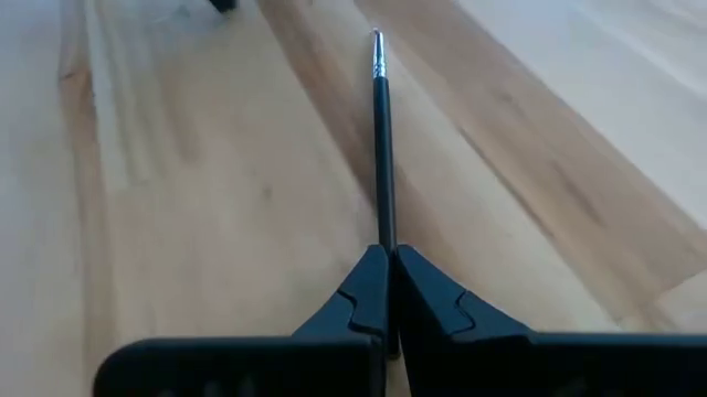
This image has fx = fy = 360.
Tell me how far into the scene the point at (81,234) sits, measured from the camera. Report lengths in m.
0.103 m
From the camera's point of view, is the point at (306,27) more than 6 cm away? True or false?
true
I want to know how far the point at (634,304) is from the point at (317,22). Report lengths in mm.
134 mm
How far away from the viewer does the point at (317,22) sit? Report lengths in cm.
13.6 cm
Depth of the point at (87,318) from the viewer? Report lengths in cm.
9.2 cm
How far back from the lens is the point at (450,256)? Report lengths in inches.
3.7 in
